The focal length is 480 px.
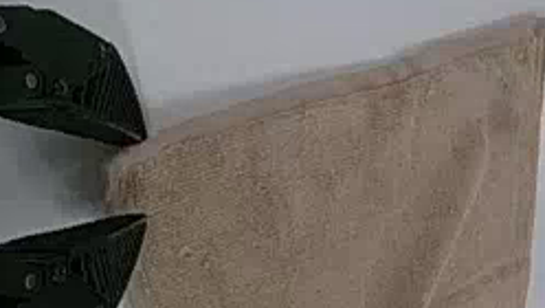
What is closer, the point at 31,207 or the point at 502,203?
the point at 31,207

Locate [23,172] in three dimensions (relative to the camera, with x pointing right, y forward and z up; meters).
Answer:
(-0.101, 0.200, -0.008)

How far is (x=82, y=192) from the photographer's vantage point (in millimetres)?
212

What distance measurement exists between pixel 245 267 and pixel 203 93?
91mm

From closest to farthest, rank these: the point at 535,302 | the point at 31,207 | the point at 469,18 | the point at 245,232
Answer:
the point at 31,207
the point at 245,232
the point at 469,18
the point at 535,302

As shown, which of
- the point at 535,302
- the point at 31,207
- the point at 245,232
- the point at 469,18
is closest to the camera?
the point at 31,207

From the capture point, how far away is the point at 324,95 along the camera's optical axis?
25.9cm

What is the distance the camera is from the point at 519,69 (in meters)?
0.341

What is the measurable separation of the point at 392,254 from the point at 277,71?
0.467 feet

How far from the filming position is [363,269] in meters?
0.293

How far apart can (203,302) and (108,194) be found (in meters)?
0.073

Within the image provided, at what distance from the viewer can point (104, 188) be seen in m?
0.215

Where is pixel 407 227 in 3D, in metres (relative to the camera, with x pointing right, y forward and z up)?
(0.090, 0.308, -0.049)

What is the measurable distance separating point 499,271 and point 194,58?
0.308 m

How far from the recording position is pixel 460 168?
326 mm

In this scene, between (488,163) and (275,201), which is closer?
(275,201)

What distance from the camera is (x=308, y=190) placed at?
26.1cm

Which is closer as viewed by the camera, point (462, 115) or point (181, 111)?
point (181, 111)

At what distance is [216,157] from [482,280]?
26.2 cm

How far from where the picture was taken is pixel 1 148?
0.637 ft

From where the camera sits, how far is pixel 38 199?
204 millimetres

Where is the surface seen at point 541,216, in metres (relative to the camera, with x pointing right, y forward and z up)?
(0.246, 0.414, -0.057)

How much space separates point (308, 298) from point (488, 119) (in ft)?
0.604
